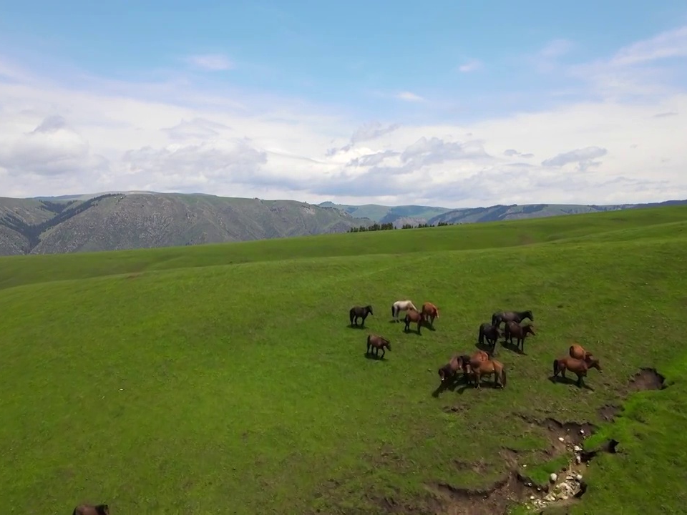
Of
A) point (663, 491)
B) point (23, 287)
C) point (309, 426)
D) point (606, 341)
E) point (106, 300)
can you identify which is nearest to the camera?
point (663, 491)

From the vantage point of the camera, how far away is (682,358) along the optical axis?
30.8 m

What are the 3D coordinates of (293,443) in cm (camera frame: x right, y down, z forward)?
(-295, 1068, 2589)

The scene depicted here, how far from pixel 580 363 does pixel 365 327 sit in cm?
1554

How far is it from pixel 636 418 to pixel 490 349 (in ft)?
30.4

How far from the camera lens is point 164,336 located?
1514 inches

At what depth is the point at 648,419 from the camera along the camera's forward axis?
1013 inches

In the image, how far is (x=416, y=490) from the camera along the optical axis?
74.3 ft

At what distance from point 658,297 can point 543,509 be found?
80.9ft

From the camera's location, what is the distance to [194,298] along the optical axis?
4638cm

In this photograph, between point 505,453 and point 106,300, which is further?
point 106,300

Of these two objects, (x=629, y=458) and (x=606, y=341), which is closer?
(x=629, y=458)

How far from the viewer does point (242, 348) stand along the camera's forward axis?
1410 inches

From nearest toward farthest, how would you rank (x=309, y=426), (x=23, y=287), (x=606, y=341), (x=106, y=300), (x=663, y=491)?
1. (x=663, y=491)
2. (x=309, y=426)
3. (x=606, y=341)
4. (x=106, y=300)
5. (x=23, y=287)

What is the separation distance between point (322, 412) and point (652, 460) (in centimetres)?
1705

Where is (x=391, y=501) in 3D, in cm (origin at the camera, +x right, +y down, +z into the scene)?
(229, 1188, 2225)

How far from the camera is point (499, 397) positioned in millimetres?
28043

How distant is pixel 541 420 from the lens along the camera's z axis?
86.1ft

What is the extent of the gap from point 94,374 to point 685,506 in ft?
119

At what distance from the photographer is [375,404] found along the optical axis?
2865 centimetres

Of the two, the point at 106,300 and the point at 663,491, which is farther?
the point at 106,300

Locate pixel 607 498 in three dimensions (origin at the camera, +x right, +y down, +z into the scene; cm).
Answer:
(1190, 1095, 2153)

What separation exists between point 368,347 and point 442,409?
7.72 meters
